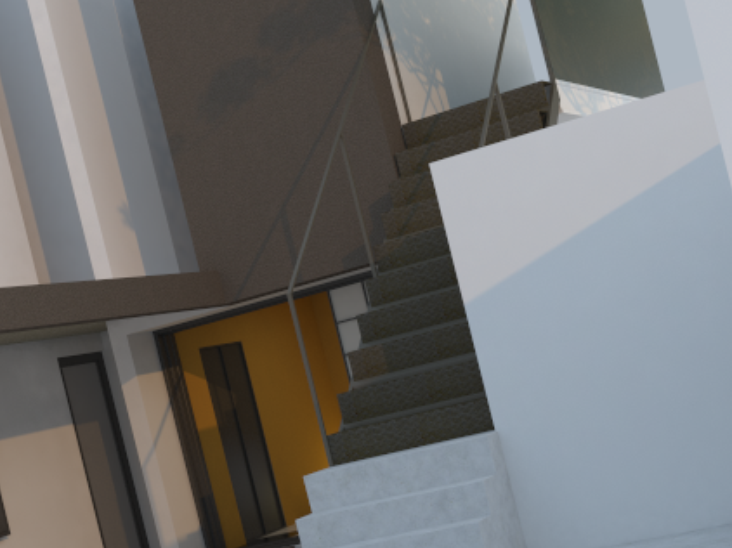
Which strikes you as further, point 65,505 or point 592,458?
point 65,505

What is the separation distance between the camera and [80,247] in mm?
13425

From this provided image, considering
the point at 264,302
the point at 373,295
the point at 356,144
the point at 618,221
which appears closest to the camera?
the point at 618,221

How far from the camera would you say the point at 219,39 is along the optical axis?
11431 millimetres

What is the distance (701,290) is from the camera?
25.6ft

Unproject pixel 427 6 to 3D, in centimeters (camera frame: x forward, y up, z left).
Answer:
(1221, 212, -50)

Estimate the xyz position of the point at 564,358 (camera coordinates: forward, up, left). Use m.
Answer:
(8.13, -0.45, -1.06)

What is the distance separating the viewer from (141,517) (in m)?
13.3

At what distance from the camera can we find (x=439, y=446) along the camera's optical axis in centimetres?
830

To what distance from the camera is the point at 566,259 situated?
8102mm

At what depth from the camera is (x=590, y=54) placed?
1178 centimetres

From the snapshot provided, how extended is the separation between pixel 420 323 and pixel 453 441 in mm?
1282

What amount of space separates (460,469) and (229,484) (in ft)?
16.8

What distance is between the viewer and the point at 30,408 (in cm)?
1232

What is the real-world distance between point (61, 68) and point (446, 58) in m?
3.06

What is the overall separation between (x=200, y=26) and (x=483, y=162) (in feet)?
12.8

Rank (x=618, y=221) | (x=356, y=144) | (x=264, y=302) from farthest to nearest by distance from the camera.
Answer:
(x=264, y=302) → (x=356, y=144) → (x=618, y=221)

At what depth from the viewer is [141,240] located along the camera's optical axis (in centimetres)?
1280

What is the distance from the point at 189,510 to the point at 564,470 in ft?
16.4

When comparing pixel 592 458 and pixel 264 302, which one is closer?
pixel 592 458

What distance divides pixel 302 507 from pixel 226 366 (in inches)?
61.4

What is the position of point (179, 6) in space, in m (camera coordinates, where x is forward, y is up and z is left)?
(11.56, 1.98, 1.37)

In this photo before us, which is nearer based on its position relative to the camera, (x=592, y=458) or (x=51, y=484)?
(x=592, y=458)
